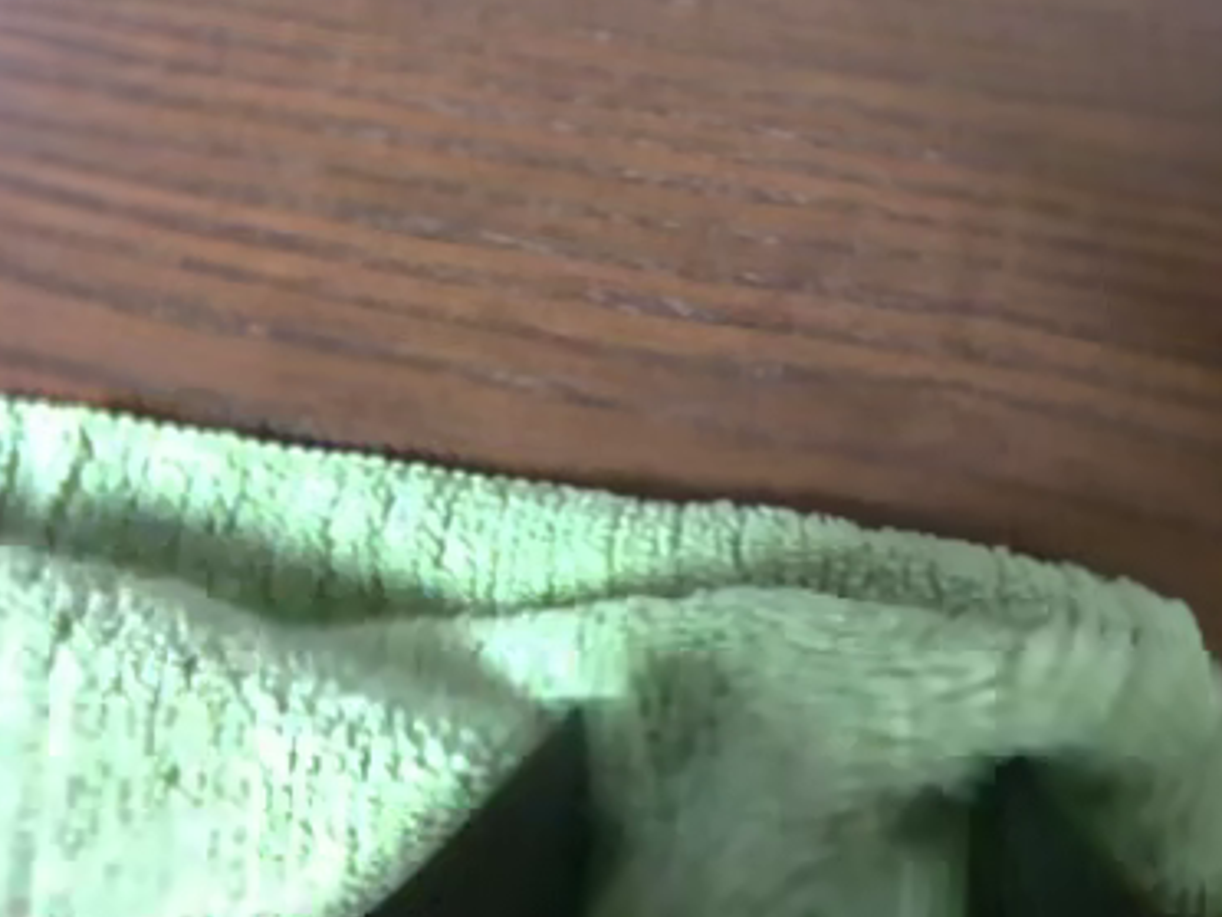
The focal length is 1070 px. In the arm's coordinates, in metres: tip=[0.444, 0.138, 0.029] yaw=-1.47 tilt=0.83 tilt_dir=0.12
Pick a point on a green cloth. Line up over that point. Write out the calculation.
Green cloth: at (152, 662)
Where the gripper would land: (777, 795)
Offset right in the image ≈ -0.074 m
Offset up in the image ≈ 0.015 m
Image right, in the arm's axes = (cos(yaw), sin(yaw)) = (cos(-1.47), sin(-1.47)) = (0.101, -0.995)
Image up, in the arm's axes = (-sin(yaw), cos(yaw)) = (0.995, 0.101)
Move = offset right × image right + offset up × image up = -0.074 × (0.101, -0.995) + 0.015 × (0.995, 0.101) = (0.007, 0.075) m
Target = tip + move = (0.444, 0.138) + (0.007, 0.075) = (0.451, 0.213) m
Distance to move = √(0.007² + 0.075²) = 0.075 m
Lined up before moving (within 0.02 m)? 0.075 ≥ 0.02, so no
